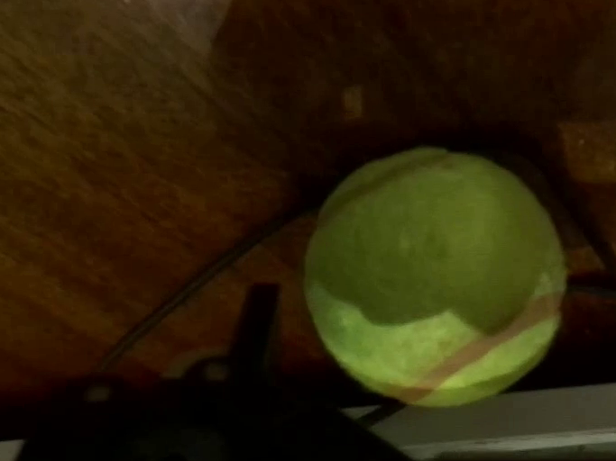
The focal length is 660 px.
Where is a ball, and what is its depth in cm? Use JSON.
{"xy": [434, 271], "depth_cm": 14.0}
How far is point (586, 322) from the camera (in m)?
0.23
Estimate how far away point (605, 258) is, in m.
0.21
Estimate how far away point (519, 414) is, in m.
0.21
